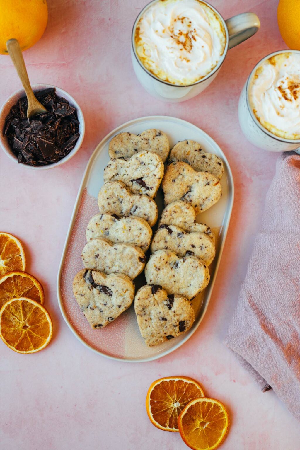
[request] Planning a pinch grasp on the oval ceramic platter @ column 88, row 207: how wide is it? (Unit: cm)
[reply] It's about 17.6 cm across.
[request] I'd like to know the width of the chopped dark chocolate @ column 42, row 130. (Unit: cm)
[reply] It's about 8.3 cm across.
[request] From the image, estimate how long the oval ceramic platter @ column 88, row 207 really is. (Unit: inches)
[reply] It's 11.2 in long.
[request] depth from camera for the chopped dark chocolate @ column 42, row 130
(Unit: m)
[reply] About 0.634 m.
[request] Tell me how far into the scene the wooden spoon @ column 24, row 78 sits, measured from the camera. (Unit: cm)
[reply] Estimated at 61.8 cm.
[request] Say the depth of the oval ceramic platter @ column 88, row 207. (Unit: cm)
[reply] It's about 67.1 cm away.
